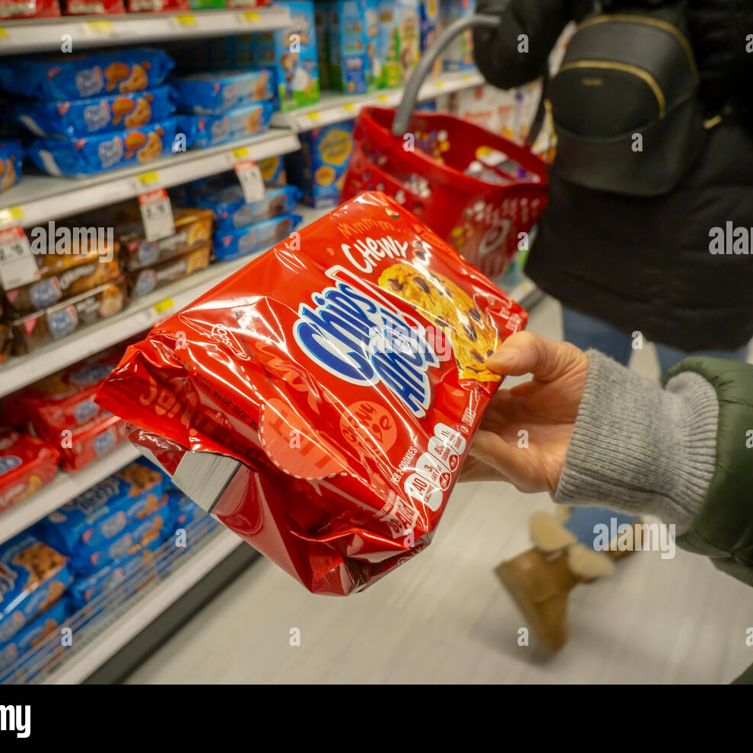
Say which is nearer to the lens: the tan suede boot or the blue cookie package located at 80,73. blue cookie package
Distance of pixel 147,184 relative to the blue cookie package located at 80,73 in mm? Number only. 166
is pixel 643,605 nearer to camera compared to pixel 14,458 No.
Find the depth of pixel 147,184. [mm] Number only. 1188
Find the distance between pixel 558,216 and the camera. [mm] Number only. 1146
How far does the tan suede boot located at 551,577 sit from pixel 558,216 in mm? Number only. 582
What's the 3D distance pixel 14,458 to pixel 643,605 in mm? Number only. 1003
